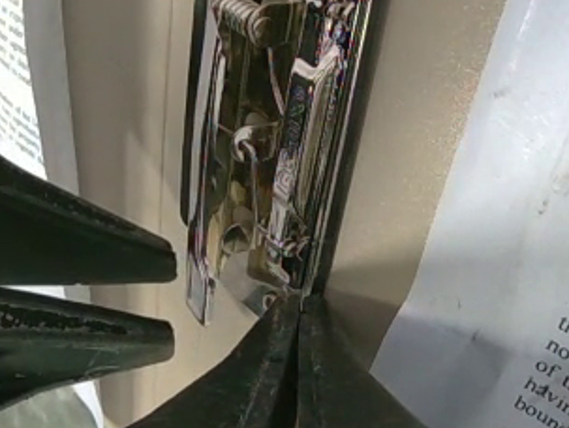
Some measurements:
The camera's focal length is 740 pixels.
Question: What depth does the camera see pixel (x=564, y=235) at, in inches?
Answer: 4.0

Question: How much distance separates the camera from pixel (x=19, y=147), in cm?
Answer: 24.1

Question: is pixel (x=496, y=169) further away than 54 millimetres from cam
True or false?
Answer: True.

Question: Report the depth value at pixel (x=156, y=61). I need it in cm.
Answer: 16.7

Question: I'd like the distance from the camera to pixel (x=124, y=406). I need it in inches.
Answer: 9.4

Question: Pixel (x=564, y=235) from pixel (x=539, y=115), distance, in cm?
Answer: 1.7

